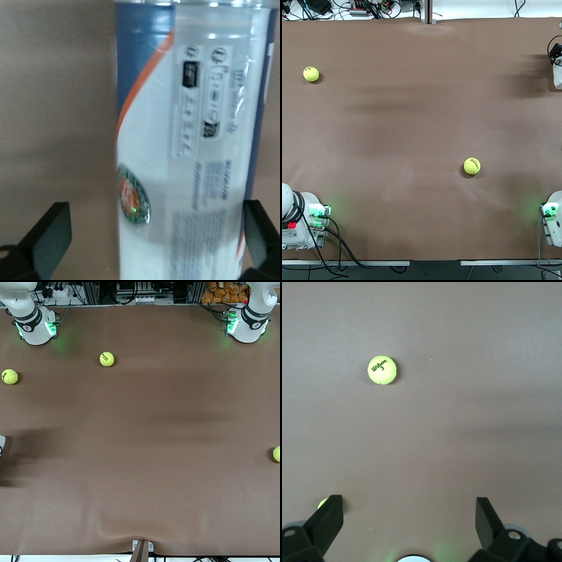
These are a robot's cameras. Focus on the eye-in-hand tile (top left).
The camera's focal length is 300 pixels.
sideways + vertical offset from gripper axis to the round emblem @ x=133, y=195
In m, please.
left: 0.010, up: 0.016
